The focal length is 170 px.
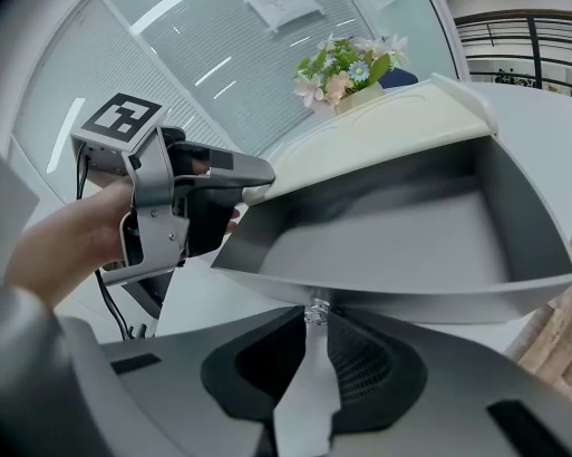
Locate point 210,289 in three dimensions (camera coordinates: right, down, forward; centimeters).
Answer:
(-14.1, 11.0, 29.6)

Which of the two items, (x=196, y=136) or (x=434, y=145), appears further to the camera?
(x=196, y=136)

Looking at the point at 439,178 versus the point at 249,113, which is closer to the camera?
the point at 439,178

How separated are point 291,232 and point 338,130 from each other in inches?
5.33

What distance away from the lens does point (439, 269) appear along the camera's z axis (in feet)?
0.302

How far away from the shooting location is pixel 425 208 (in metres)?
0.114

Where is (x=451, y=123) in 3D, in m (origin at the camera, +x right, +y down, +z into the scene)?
(0.102, -0.069, 0.065)

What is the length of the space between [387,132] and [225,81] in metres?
0.941

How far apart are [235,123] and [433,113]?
919 millimetres

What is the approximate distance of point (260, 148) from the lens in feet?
2.888

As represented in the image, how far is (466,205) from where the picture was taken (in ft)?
0.302

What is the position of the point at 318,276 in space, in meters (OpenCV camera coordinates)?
(0.029, 0.045, 0.150)

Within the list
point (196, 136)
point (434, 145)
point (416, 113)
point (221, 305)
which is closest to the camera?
point (434, 145)

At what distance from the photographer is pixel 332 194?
19.3 cm

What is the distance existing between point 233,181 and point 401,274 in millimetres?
166

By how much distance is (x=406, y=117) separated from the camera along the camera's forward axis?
0.100m

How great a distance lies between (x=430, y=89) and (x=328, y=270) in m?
0.213

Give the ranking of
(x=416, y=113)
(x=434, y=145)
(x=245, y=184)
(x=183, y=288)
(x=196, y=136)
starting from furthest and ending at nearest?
(x=196, y=136), (x=183, y=288), (x=245, y=184), (x=416, y=113), (x=434, y=145)

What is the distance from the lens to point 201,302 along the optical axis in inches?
11.48

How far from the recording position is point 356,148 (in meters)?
0.120

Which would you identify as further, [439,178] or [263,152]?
[263,152]

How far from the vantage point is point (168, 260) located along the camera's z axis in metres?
0.114

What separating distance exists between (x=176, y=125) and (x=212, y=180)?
2.916 ft
